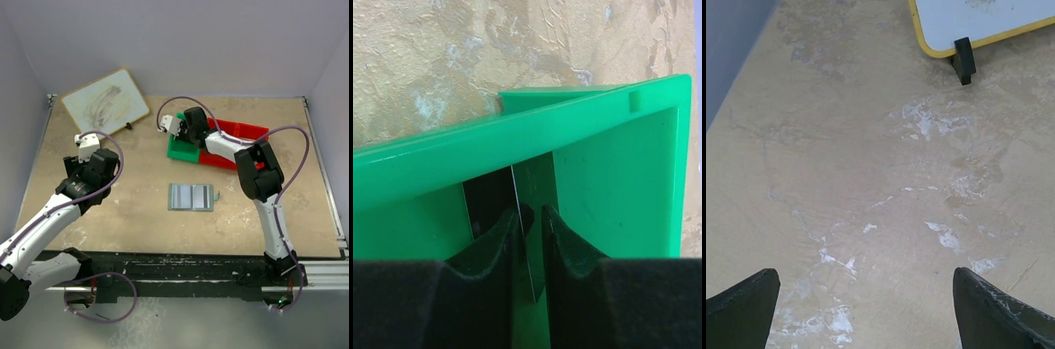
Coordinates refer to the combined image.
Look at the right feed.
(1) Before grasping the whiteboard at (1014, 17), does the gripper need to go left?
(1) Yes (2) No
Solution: 2
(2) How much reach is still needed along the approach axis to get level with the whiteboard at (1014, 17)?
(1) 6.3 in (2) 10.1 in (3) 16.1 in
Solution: 2
